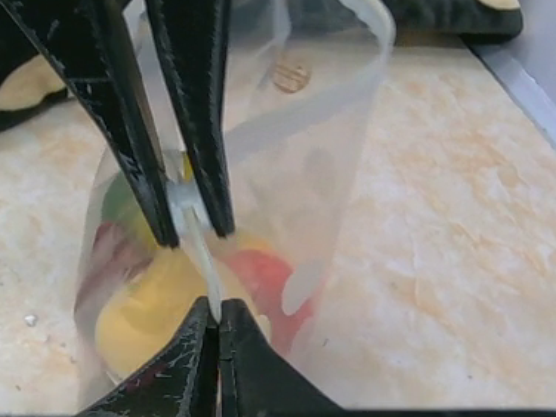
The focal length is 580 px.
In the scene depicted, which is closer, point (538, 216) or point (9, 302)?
point (9, 302)

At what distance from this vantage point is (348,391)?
0.401 m

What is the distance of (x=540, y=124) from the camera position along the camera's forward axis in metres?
0.656

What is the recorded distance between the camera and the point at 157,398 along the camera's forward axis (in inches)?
3.22

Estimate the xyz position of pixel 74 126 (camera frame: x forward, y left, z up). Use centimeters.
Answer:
(49.7, 17.8, 7.2)

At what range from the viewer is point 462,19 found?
65.9 cm

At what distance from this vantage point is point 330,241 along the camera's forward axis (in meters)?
0.477

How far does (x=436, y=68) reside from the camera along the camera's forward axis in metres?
0.676

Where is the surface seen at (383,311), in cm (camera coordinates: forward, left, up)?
(45.0, -8.1, -7.9)

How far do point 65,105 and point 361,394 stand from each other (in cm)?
34.9

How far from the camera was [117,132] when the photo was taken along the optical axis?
12.4cm

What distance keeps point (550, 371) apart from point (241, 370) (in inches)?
16.76

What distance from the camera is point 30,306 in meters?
0.383

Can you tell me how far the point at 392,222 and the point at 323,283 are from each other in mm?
98

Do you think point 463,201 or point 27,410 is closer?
point 27,410

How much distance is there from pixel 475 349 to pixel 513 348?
0.111 feet

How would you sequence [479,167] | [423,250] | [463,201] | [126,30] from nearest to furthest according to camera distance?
[126,30] < [423,250] < [463,201] < [479,167]

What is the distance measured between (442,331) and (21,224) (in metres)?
0.331

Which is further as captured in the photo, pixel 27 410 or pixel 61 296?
pixel 61 296

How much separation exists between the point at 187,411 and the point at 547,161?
61.3 centimetres

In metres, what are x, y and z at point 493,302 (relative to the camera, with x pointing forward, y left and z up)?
(0.480, -0.174, -0.077)

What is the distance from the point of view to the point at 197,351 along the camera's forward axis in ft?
0.340

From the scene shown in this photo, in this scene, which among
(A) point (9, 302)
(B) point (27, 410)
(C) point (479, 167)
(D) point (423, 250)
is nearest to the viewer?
(B) point (27, 410)
